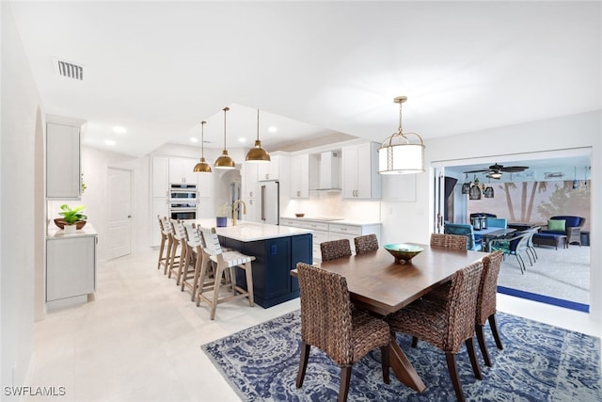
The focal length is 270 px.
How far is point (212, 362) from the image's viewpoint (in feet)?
7.32

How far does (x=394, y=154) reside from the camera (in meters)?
2.51

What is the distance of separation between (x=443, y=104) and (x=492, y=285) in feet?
6.16

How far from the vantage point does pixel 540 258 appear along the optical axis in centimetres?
614

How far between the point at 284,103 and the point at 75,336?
123 inches

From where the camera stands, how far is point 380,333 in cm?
184

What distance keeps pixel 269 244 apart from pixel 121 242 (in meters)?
4.52

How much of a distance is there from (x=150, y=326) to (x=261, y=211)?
4070 mm

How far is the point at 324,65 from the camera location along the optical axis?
6.89ft

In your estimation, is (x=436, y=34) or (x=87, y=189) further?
(x=87, y=189)

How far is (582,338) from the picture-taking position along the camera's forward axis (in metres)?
2.62

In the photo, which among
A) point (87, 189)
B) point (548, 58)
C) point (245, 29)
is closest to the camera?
point (245, 29)

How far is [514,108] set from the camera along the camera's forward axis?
3064 mm

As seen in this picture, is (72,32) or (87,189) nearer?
(72,32)

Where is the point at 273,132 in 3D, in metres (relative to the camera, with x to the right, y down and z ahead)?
(-0.57, -1.41, 5.55)

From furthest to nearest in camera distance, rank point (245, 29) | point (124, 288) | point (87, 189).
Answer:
point (87, 189), point (124, 288), point (245, 29)

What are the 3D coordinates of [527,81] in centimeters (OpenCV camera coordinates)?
(198, -105, 237)

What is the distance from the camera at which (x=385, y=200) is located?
5.17 meters

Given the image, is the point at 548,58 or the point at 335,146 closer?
the point at 548,58

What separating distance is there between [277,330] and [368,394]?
112 centimetres

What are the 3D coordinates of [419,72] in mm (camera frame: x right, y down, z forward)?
(974, -1047, 2211)

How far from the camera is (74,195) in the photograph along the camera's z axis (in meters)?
3.42

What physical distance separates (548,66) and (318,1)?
1.95 metres
